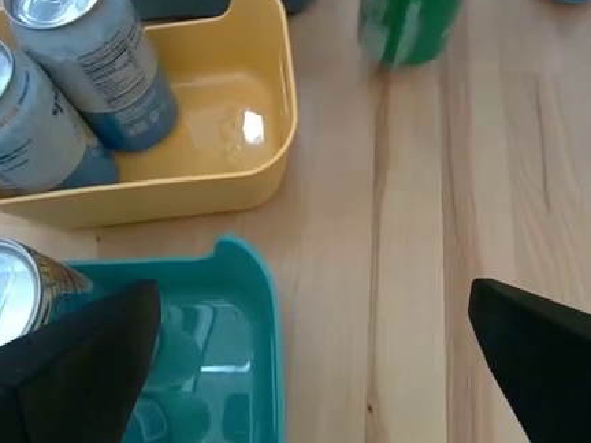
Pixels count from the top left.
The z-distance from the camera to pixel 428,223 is 12 in.
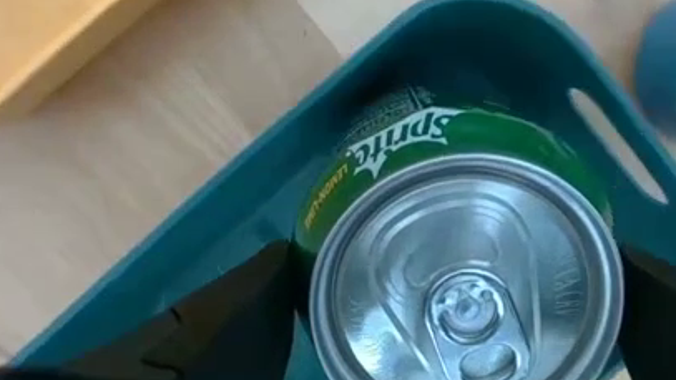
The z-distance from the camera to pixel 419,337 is 4 in.
